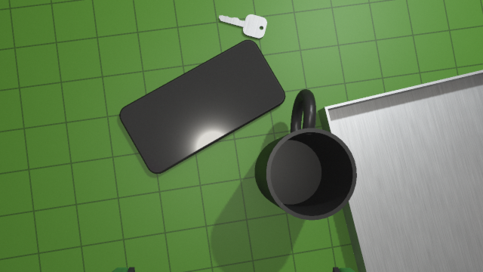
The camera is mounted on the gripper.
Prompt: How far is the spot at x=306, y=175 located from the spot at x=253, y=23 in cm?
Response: 15.7 cm.

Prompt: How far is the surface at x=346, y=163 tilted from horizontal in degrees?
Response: 90°.

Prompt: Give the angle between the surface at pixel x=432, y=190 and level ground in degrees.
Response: 0°.

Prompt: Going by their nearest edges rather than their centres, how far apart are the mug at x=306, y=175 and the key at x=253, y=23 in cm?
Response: 7.7 cm.

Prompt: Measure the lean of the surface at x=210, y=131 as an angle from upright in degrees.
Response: 90°.

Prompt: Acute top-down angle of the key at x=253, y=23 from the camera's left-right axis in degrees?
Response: 14°.

